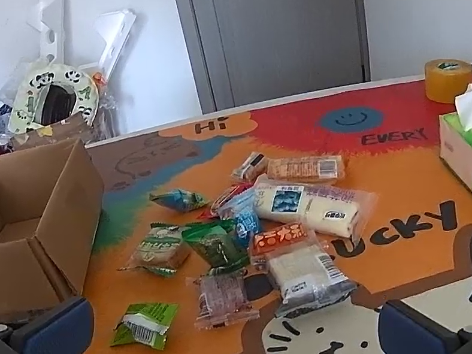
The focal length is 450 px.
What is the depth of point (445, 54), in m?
1.292
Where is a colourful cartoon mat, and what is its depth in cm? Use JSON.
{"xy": [430, 230], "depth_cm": 39.5}
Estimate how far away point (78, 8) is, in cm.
183.9
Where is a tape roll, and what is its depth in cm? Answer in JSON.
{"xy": [448, 78], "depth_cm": 59.7}
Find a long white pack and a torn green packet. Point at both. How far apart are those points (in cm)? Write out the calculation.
Long white pack: at (310, 207), depth ~ 42.4 cm
Torn green packet: at (144, 324), depth ~ 33.2 cm
Offset across the image ~ 16.8 cm
Depth offset = 42.4 - 33.2 = 9.2 cm
Total distance = sqrt(offset across the image**2 + depth offset**2) = sqrt(16.8**2 + 9.2**2) = 19.2 cm
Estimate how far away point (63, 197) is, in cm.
40.8
